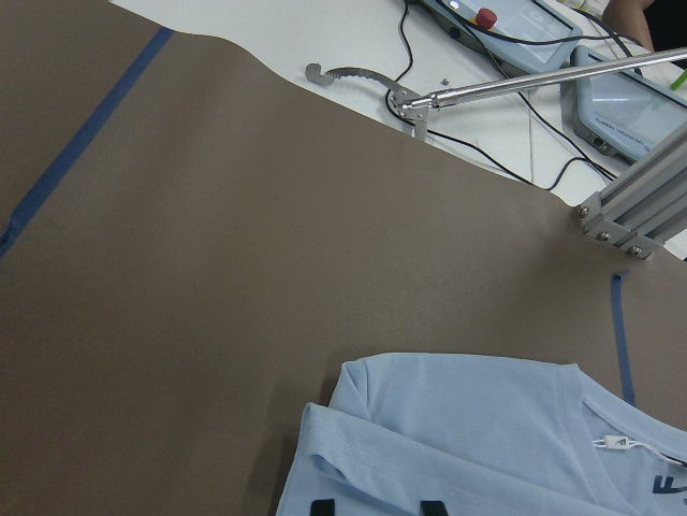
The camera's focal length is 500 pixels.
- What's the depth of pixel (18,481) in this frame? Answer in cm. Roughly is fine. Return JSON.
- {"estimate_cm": 21}
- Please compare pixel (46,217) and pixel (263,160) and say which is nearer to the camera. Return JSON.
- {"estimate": "pixel (46,217)"}
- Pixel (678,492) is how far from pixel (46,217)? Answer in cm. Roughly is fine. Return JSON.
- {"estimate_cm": 42}
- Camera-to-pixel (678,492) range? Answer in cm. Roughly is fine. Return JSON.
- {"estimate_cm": 32}
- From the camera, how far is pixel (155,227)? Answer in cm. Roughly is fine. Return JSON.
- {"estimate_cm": 29}
